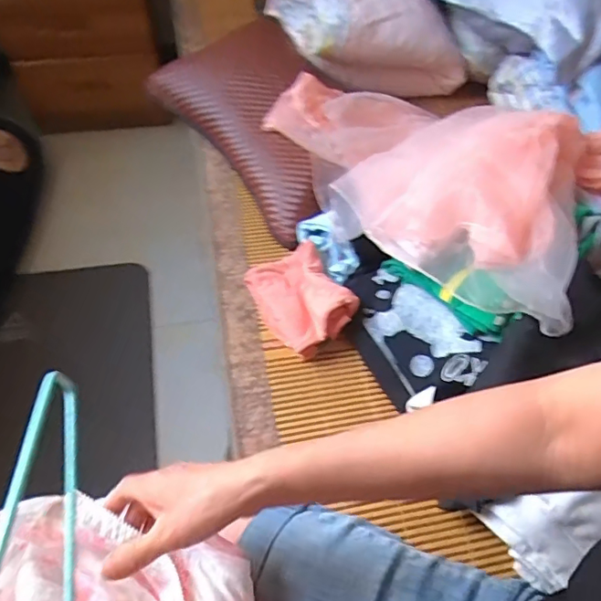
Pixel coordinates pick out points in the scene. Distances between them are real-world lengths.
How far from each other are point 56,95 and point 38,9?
10.13 inches

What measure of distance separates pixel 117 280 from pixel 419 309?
0.893 meters

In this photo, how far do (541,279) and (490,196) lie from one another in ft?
0.311

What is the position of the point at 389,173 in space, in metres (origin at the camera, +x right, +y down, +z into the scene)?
(0.110, -0.157, 0.662)

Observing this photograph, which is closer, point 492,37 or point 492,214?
point 492,214

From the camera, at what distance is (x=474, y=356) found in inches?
22.59

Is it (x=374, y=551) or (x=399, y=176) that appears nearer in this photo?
(x=374, y=551)

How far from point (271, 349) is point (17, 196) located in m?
1.086

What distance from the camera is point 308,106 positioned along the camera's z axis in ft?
2.636

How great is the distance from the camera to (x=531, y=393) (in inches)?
14.02

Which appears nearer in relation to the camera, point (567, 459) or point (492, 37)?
point (567, 459)

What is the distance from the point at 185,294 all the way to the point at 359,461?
956mm

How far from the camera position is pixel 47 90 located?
5.161 feet

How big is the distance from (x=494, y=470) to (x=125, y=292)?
1.109 meters

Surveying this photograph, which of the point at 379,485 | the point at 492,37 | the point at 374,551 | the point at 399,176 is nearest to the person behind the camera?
the point at 379,485

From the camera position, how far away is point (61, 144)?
1480mm

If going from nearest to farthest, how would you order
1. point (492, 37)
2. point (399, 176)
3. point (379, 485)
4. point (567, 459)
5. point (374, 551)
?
point (567, 459) < point (379, 485) < point (374, 551) < point (399, 176) < point (492, 37)

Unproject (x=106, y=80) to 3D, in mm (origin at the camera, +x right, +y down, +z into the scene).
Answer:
(-556, -630, 1532)

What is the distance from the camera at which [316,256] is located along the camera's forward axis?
2.380 ft

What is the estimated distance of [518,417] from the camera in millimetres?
350

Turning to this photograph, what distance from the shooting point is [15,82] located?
154.9cm

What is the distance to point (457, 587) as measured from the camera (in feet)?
1.513

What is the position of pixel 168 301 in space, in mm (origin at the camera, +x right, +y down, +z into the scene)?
(-322, 3, 1303)
